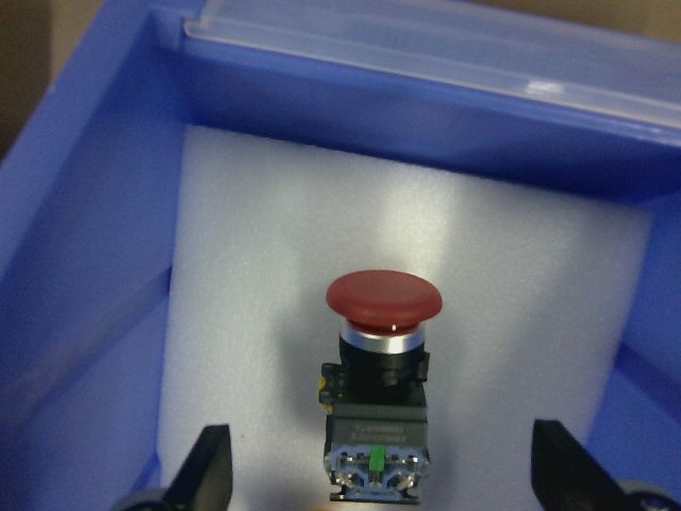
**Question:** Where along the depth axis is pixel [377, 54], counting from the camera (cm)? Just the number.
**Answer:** 13.6

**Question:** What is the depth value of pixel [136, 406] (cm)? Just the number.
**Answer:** 17.3

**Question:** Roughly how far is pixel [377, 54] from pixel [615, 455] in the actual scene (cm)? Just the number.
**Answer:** 16.8

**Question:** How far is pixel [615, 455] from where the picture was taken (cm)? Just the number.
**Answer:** 18.5

